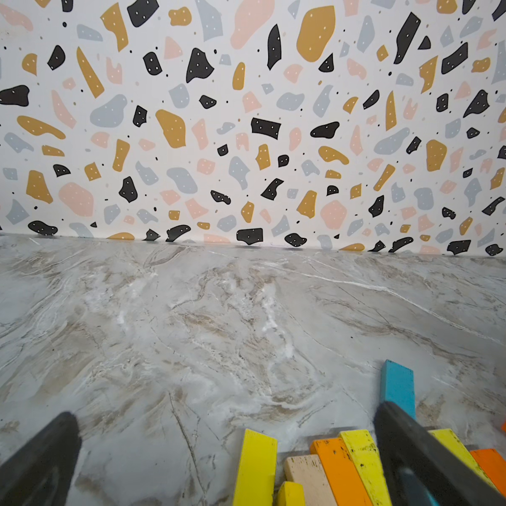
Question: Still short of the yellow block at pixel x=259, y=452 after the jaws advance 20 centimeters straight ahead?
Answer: no

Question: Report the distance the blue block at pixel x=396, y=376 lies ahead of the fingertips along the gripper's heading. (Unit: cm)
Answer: 17.1 centimeters ahead.

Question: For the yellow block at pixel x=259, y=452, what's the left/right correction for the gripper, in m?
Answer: Approximately 0.036 meters right.

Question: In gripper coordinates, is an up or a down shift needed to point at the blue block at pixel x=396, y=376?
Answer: It's down.

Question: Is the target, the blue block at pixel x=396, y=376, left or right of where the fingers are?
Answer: The blue block at pixel x=396, y=376? right.

